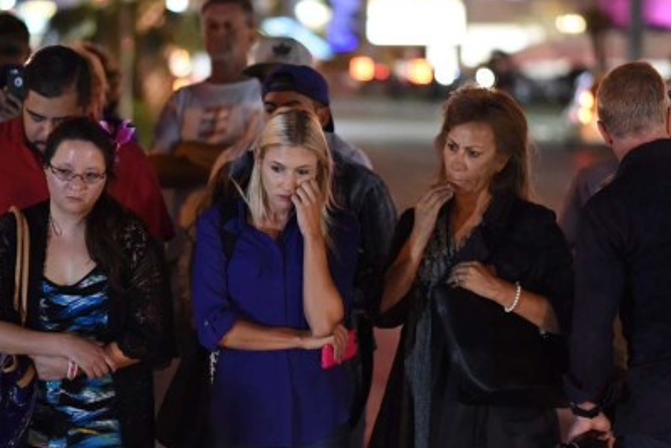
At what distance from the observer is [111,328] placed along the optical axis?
10725 mm

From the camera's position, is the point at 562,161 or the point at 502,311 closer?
the point at 502,311

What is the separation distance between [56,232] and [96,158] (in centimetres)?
30

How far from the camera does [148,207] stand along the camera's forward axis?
40.3 ft

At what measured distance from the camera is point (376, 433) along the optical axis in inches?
460

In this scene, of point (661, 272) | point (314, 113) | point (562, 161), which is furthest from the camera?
point (562, 161)

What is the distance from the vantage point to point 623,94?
10.4 metres

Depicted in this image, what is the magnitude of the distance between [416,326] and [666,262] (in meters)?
1.49

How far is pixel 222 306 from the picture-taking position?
36.2 feet

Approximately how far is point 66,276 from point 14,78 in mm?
3226

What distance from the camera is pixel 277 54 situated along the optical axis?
1618 centimetres

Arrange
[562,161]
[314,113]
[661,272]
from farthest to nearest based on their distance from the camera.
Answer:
[562,161] > [314,113] > [661,272]

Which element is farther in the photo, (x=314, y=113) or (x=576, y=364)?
(x=314, y=113)

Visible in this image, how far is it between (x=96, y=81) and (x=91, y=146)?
190 centimetres

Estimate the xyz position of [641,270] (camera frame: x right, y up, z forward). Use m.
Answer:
(0.91, -0.14, 10.28)

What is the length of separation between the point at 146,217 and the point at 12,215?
66.7 inches

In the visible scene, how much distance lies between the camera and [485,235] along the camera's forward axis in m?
11.1

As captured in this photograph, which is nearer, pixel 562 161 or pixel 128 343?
pixel 128 343

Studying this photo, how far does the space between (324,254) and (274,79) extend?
1.88m

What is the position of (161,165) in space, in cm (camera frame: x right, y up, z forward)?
(-83, 28, 1650)

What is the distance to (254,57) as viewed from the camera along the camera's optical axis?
16.8 meters

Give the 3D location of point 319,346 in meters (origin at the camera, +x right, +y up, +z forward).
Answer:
(-0.05, -0.39, 10.96)

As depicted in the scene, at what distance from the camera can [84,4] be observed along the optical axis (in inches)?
2919
